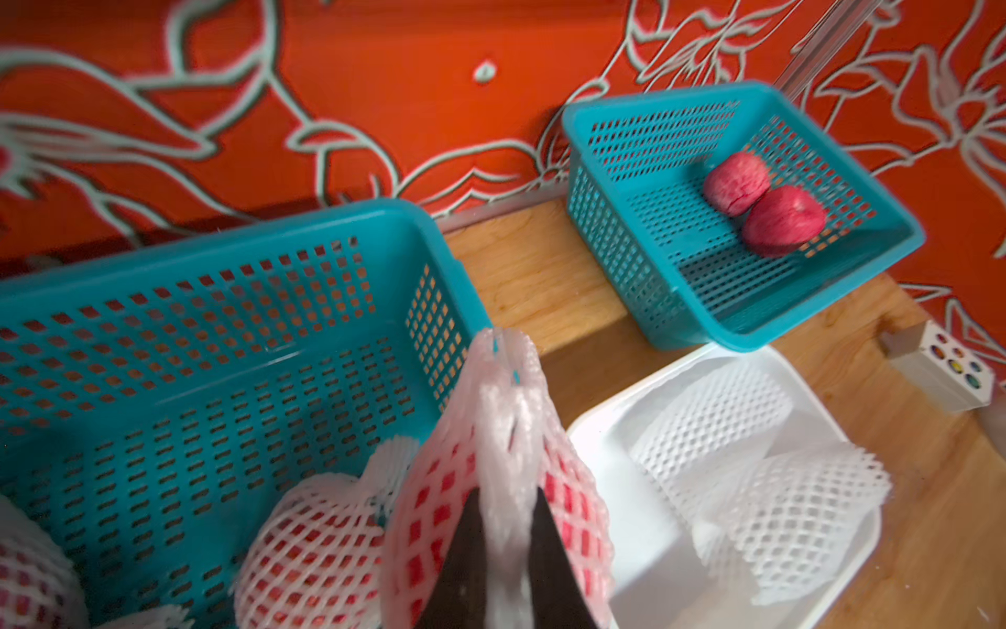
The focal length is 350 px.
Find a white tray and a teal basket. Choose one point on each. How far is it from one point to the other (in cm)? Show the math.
White tray: at (665, 588), depth ≈ 26.4 cm
Teal basket: at (613, 129), depth ≈ 38.8 cm
Difference in the image plane ≈ 37.9 cm
Depth difference = 38.8 - 26.4 = 12.4 cm
Total distance = sqrt(difference in the image plane^2 + depth difference^2) = sqrt(37.9^2 + 12.4^2) = 39.9 cm
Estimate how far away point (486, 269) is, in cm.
36.6
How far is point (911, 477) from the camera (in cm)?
35.9
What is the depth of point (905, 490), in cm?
35.1
